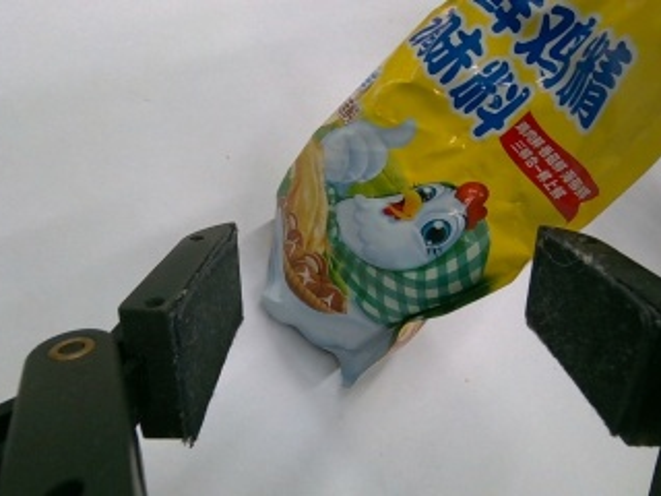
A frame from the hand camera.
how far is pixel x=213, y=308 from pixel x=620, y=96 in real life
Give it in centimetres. 11.1 centimetres
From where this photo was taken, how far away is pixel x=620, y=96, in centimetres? 11.1 centimetres
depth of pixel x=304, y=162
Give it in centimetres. 18.6 centimetres
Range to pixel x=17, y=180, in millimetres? 181 millimetres
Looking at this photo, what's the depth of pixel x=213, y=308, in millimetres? 88 millimetres
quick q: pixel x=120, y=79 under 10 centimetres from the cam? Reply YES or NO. NO
